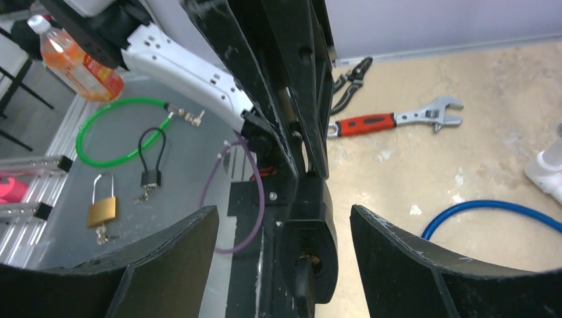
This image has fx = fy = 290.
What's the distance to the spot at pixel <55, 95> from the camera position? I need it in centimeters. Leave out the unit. 215.1
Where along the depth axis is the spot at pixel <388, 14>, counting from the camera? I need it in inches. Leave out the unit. 23.7
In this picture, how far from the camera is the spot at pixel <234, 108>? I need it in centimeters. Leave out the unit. 41.3
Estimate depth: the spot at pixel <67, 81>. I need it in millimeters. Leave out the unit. 635
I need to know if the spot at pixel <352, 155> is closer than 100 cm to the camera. Yes.
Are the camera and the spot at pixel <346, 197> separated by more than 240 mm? Yes.
